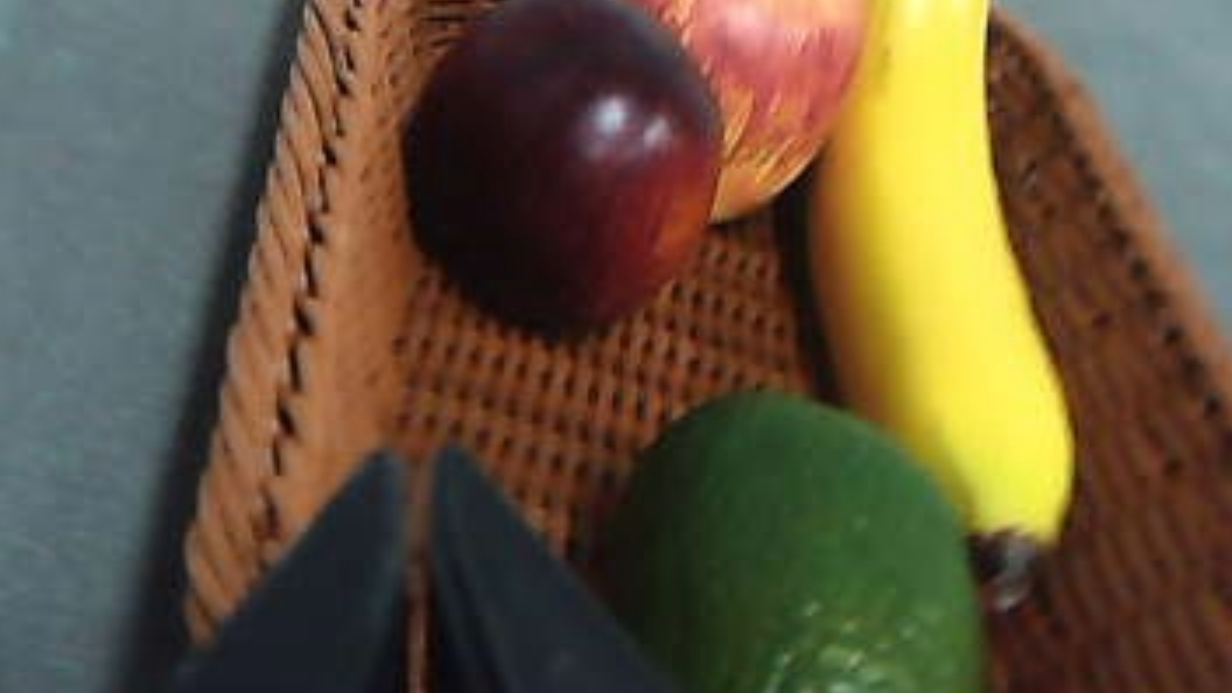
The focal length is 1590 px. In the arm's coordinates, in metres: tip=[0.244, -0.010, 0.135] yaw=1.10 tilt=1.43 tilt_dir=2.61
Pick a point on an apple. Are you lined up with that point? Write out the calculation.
Apple: at (743, 22)
Spot straight below the gripper: below the picture
Error right in the picture: about 0.088 m
Error up in the picture: about 0.214 m
Picture right, in the arm's axes = (cos(yaw), sin(yaw)) = (cos(1.10), sin(1.10)) = (0.454, 0.891)
Picture up, in the arm's axes = (-sin(yaw), cos(yaw)) = (-0.891, 0.454)
Move = error right * picture right + error up * picture up = 0.088 * (0.454, 0.891) + 0.214 * (-0.891, 0.454) = (-0.151, 0.176) m
Goal = tip + move = (0.244, -0.010) + (-0.151, 0.176) = (0.093, 0.166) m
Length of the move = sqrt((-0.151)^2 + 0.176^2) = 0.232 m
Lined up (within 0.02 m)? 0.232 >= 0.02, so no
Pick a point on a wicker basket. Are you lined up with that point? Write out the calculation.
Wicker basket: at (327, 327)
Spot straight below the gripper: below the picture
Error right in the picture: about 0.005 m
Error up in the picture: about 0.085 m
Picture right, in the arm's axes = (cos(yaw), sin(yaw)) = (cos(1.10), sin(1.10)) = (0.454, 0.891)
Picture up, in the arm's axes = (-sin(yaw), cos(yaw)) = (-0.891, 0.454)
Move = error right * picture right + error up * picture up = 0.005 * (0.454, 0.891) + 0.085 * (-0.891, 0.454) = (-0.073, 0.043) m
Goal = tip + move = (0.244, -0.010) + (-0.073, 0.043) = (0.171, 0.033) m
Length of the move = sqrt((-0.073)^2 + 0.043^2) = 0.085 m
Lined up (within 0.02 m)? 0.085 >= 0.02, so no
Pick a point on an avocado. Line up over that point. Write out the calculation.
Avocado: at (803, 610)
Spot straight below the gripper: below the picture
Error right in the picture: about 0.078 m
Error up in the picture: about 0.065 m
Picture right, in the arm's axes = (cos(yaw), sin(yaw)) = (cos(1.10), sin(1.10)) = (0.454, 0.891)
Picture up, in the arm's axes = (-sin(yaw), cos(yaw)) = (-0.891, 0.454)
Move = error right * picture right + error up * picture up = 0.078 * (0.454, 0.891) + 0.065 * (-0.891, 0.454) = (-0.023, 0.099) m
Goal = tip + move = (0.244, -0.010) + (-0.023, 0.099) = (0.221, 0.089) m
Length of the move = sqrt((-0.023)^2 + 0.099^2) = 0.102 m
Lined up before the move (within 0.02 m)? 0.102 >= 0.02, so no
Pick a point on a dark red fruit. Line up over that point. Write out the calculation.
Dark red fruit: at (565, 159)
Spot straight below the gripper: below the picture
Error right in the picture: about 0.050 m
Error up in the picture: about 0.162 m
Picture right, in the arm's axes = (cos(yaw), sin(yaw)) = (cos(1.10), sin(1.10)) = (0.454, 0.891)
Picture up, in the arm's axes = (-sin(yaw), cos(yaw)) = (-0.891, 0.454)
Move = error right * picture right + error up * picture up = 0.050 * (0.454, 0.891) + 0.162 * (-0.891, 0.454) = (-0.122, 0.118) m
Goal = tip + move = (0.244, -0.010) + (-0.122, 0.118) = (0.122, 0.108) m
Length of the move = sqrt((-0.122)^2 + 0.118^2) = 0.170 m
Lined up before the move (within 0.02 m)? 0.170 >= 0.02, so no
